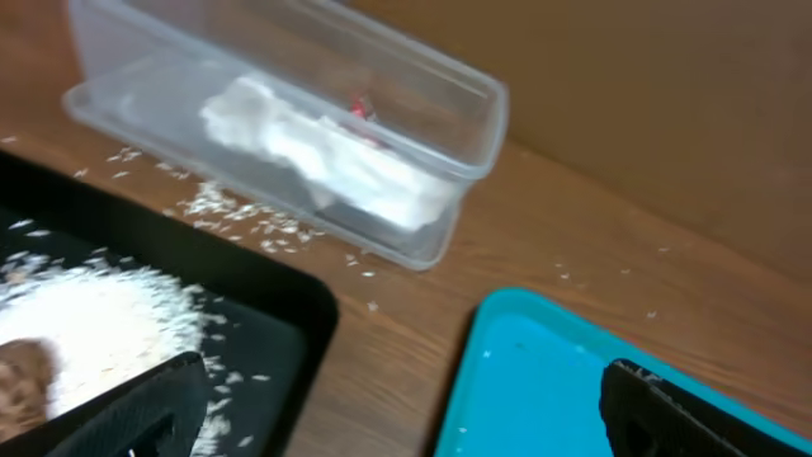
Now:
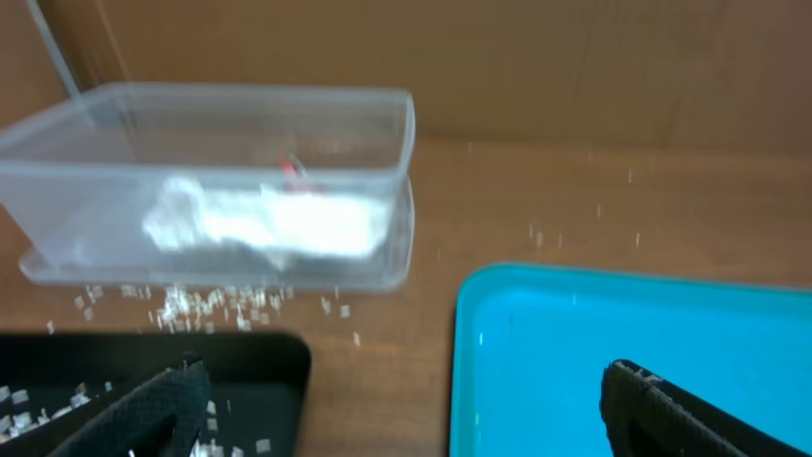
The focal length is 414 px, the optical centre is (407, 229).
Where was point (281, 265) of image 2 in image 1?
[322, 203]
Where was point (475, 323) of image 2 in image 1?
[486, 333]
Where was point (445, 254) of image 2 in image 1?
[475, 253]
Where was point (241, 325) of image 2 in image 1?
[265, 245]
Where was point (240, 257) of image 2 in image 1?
[286, 178]
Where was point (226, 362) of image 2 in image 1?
[249, 282]
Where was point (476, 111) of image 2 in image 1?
[547, 122]
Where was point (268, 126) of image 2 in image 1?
[350, 54]
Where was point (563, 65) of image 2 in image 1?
[651, 114]
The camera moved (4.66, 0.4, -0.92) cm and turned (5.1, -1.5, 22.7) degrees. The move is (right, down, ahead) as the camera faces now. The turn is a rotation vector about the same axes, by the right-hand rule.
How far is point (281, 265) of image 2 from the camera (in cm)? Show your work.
In image 1: (322, 203)
Lens distortion: small
Corrected for the turn = (322, 203) rotated by (-5.1, 1.5, -22.7) degrees = (337, 272)
Disparity in x = 337 - 281 = 56 px
Pixels from centre = 337 - 407 = -70 px
Depth = (focal length * move right - pixels from centre * move ahead) / disparity = (414 * 4.66 - (-70) * (-0.92)) / 56 = (1929.24 - 64.4) / 56 = 1864.84 / 56 = 33.3 cm
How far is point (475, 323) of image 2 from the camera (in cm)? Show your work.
In image 1: (486, 333)
Lens distortion: small
Corrected for the turn = (486, 333) rotated by (-5.1, 1.5, -22.7) degrees = (541, 331)
Disparity in x = 541 - 475 = 66 px
Pixels from centre = 541 - 407 = 134 px
Depth = (focal length * move right - pixels from centre * move ahead) / disparity = (414 * 4.66 - 134 * (-0.92)) / 66 = (1929.24 - (-123.28)) / 66 = 2052.52 / 66 = 31.1 cm
